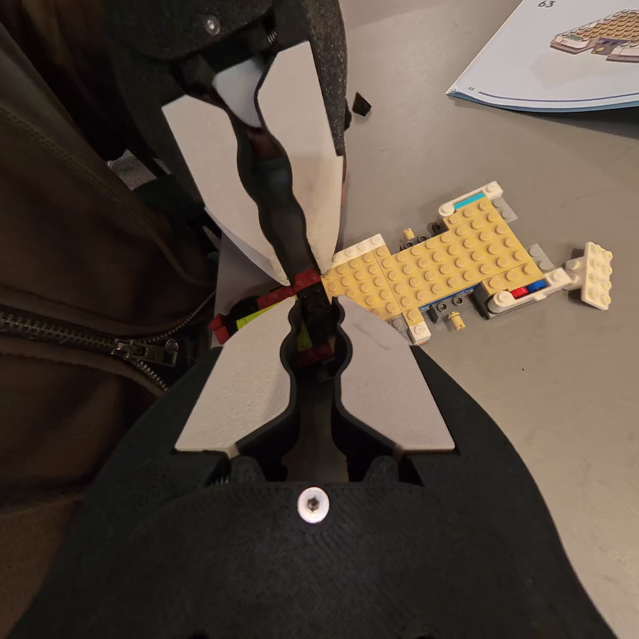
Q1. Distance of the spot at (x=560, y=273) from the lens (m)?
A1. 0.120 m

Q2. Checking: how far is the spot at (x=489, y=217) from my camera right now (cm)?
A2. 13.5 cm

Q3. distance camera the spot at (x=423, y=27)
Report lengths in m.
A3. 0.223 m

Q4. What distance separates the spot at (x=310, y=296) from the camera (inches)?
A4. 5.8 in

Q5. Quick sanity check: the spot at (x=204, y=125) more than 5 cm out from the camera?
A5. Yes

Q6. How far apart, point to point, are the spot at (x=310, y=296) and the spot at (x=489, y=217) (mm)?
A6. 100 mm

